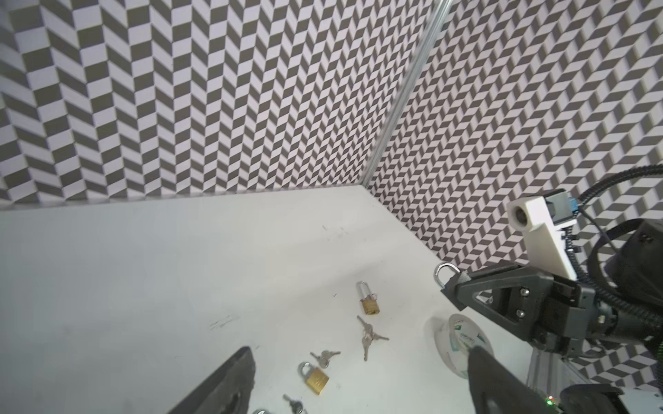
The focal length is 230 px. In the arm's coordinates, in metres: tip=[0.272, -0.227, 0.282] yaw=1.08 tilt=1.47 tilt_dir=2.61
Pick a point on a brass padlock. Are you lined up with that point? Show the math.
Brass padlock: at (316, 378)
Spot straight below the gripper: below the image
Gap right in the image ≈ 0.043 m
Gap up in the image ≈ 0.116 m
Image right, in the arm's axes = (cos(yaw), sin(yaw)) = (cos(1.08), sin(1.08)) = (0.471, 0.882)
Image up, in the arm's axes = (-sin(yaw), cos(yaw)) = (-0.882, 0.471)
Move = gap right × image right + gap up × image up = 0.043 × (0.471, 0.882) + 0.116 × (-0.882, 0.471) = (-0.082, 0.093) m
Goal = tip + move = (0.272, -0.227) + (-0.082, 0.093) = (0.190, -0.134) m
Length of the move = √((-0.082)² + 0.093²) = 0.124 m
Lined up (within 0.02 m)? 0.124 ≥ 0.02, so no
